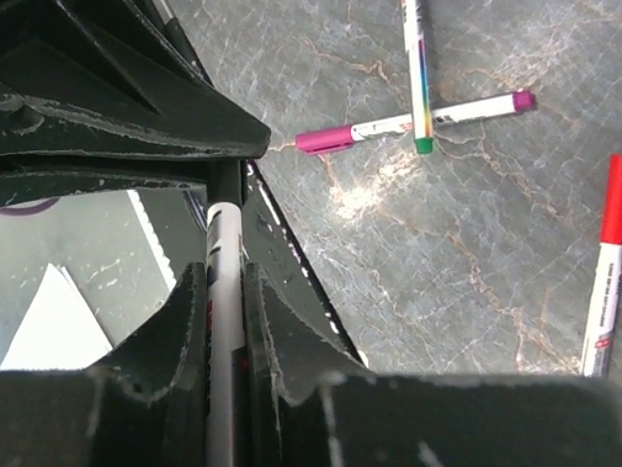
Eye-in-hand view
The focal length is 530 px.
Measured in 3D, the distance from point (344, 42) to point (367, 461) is 13.5 inches.
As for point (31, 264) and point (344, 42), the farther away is point (31, 264).
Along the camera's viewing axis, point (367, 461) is 1.2 inches out.
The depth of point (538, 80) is 11.4 inches.
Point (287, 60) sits 14.5 inches from the camera.
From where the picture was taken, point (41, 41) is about 5.5 inches away.
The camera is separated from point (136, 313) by 18.3 inches.
